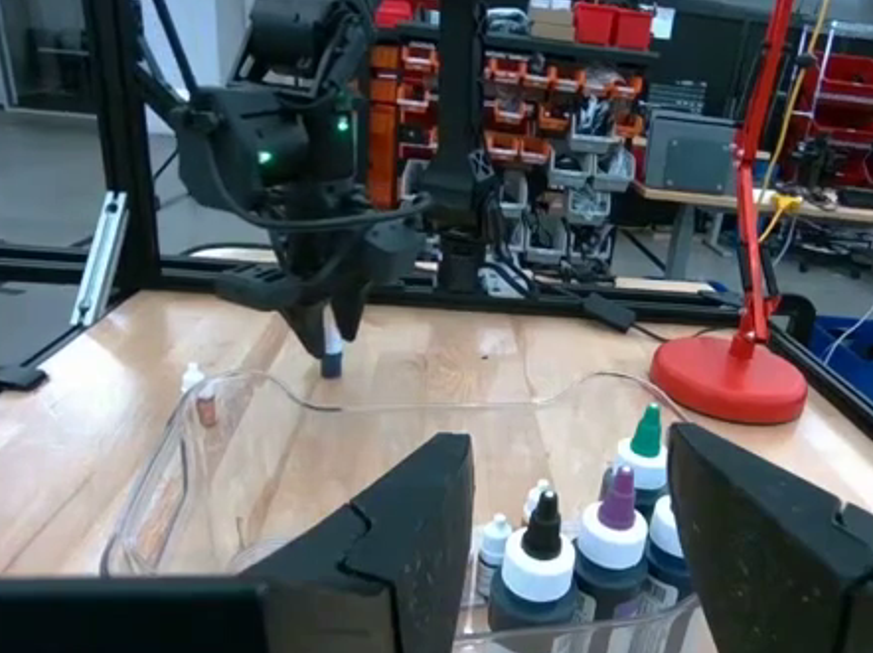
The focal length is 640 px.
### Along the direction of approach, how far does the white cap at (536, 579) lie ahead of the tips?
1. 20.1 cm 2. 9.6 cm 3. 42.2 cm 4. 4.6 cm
2.

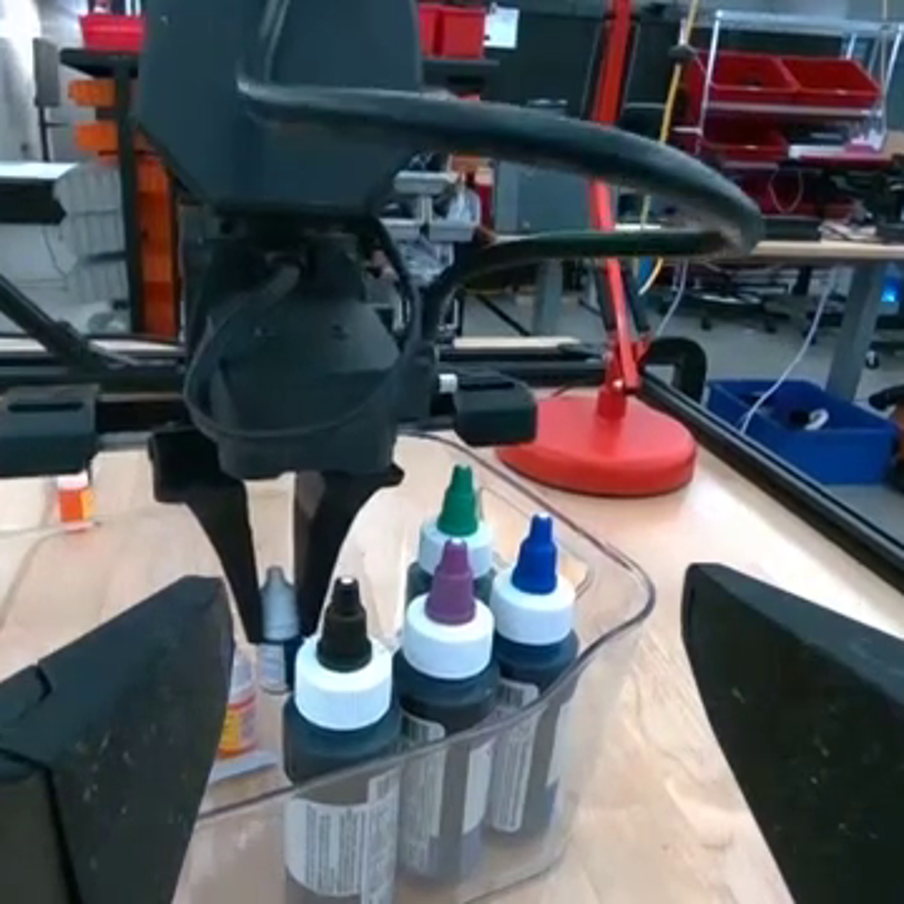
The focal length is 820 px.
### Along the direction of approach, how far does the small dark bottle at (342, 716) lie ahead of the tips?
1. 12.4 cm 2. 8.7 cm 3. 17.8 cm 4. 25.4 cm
2.

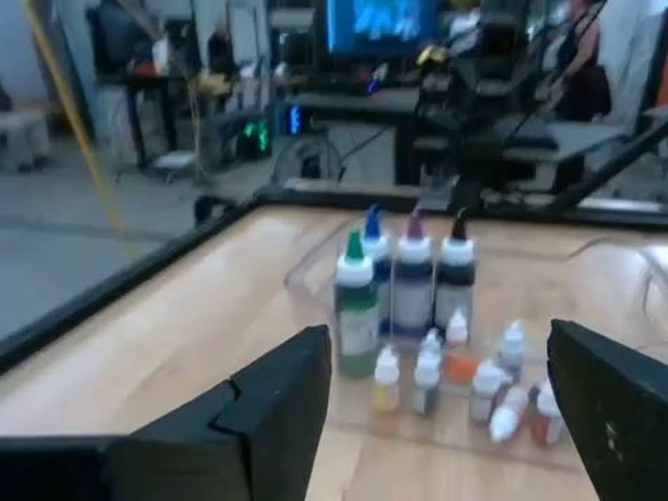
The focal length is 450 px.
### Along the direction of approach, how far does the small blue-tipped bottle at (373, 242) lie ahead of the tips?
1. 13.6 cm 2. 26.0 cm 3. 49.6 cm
2.

